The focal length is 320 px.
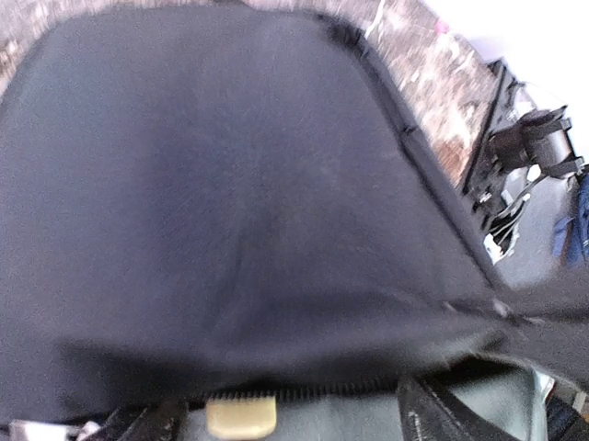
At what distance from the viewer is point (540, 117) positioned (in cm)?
28.8

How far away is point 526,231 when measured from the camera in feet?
1.382

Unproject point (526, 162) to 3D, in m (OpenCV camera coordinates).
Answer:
(0.330, -0.082, 0.342)

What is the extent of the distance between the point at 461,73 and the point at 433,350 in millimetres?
475

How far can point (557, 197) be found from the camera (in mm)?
464

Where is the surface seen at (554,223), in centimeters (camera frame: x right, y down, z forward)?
(51.4, 0.4, 45.4)

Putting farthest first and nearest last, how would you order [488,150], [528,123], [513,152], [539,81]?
1. [539,81]
2. [488,150]
3. [513,152]
4. [528,123]

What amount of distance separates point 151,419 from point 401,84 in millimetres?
412

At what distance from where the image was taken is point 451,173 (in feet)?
1.222

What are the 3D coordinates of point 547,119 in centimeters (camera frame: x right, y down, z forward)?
(31.4, -12.3, 27.6)

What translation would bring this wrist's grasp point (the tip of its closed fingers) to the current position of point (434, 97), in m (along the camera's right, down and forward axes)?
(0.199, -0.223, 0.283)

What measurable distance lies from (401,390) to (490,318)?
0.123 ft

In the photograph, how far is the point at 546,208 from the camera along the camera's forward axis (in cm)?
44.7

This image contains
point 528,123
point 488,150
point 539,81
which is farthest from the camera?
point 539,81

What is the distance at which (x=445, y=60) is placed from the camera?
391 millimetres

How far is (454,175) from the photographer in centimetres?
37.3

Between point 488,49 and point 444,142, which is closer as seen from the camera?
point 444,142

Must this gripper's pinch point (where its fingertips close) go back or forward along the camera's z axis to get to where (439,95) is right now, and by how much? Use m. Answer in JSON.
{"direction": "forward", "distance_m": 0.287}

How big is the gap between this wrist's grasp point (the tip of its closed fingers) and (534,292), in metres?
0.079

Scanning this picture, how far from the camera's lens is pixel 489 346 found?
7.3cm

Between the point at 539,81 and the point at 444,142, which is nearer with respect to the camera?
the point at 444,142

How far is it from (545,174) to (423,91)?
198 mm

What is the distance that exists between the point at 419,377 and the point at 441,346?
1.3cm

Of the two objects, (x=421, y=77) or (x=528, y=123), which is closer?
(x=528, y=123)

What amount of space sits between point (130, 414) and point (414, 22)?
0.523 m

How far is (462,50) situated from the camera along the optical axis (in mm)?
408
